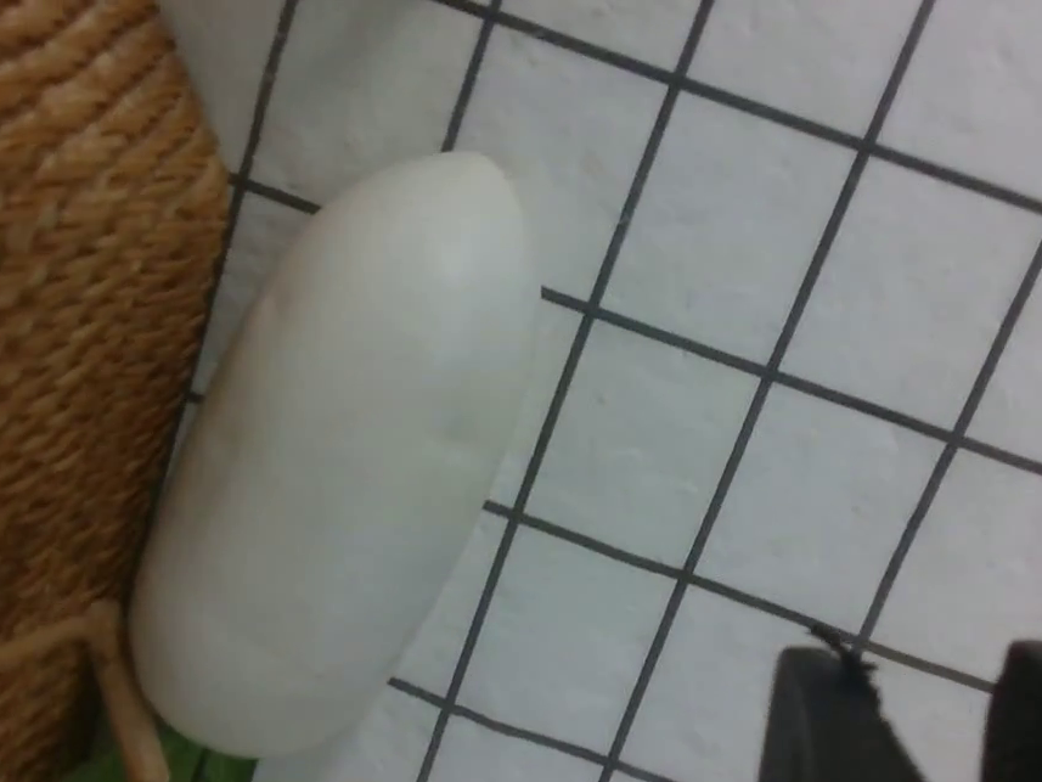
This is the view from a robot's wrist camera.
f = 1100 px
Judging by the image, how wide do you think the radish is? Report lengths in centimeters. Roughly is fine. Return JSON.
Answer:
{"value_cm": 6}
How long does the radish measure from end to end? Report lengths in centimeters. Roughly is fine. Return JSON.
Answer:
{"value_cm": 13}
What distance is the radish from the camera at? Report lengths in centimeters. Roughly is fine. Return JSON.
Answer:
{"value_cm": 19}
